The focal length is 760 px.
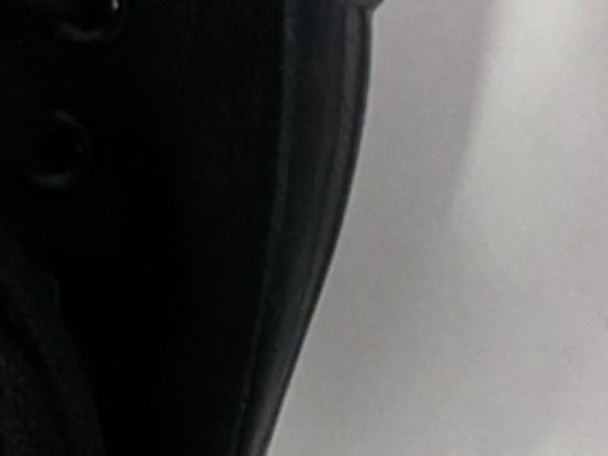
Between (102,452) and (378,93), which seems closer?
(102,452)

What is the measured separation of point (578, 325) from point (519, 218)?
0.024 meters

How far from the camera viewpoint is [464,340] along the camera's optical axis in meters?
0.149

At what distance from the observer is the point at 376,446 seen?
15.7cm

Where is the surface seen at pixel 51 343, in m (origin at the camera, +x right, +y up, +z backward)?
(-0.025, -0.012, -0.071)

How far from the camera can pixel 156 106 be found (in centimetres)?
7.6

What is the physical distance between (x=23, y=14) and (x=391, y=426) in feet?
0.378

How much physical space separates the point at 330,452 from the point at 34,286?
10.5cm

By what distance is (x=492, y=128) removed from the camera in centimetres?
14.8

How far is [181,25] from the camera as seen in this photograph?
0.246ft

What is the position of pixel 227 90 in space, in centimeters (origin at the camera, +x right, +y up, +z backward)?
(-0.8, 1.4, -7.7)

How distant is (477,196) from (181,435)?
0.293 feet

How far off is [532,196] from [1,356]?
4.23 inches

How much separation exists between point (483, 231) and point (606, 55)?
4.2cm

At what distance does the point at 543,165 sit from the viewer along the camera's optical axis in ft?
0.471

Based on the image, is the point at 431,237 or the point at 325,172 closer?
the point at 325,172

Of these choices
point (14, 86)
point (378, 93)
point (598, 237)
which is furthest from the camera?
point (378, 93)

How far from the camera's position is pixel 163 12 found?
7.5cm

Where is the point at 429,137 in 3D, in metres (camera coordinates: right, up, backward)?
(0.026, 0.019, -0.154)

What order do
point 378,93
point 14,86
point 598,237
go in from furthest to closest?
point 378,93, point 598,237, point 14,86

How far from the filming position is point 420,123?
15.5 centimetres

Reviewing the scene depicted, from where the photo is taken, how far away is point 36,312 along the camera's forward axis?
70 millimetres

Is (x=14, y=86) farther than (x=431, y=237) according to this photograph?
No
